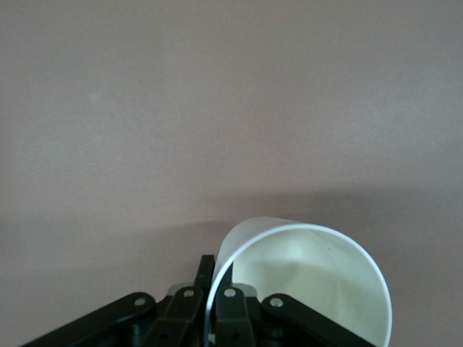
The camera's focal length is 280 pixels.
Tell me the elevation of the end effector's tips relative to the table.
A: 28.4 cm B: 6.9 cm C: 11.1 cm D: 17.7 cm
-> B: 6.9 cm
